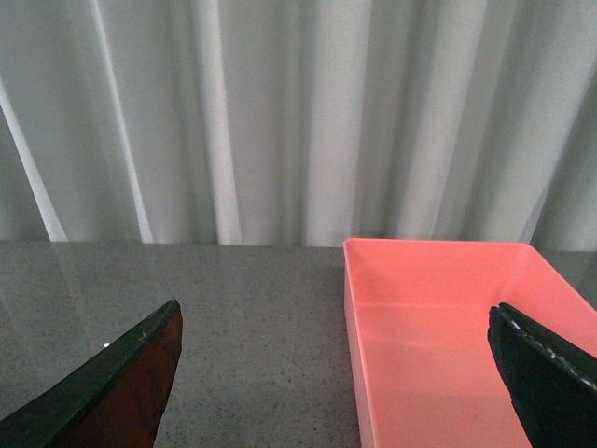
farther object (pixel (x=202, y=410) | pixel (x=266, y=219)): Pixel (x=266, y=219).
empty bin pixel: (x=438, y=337)
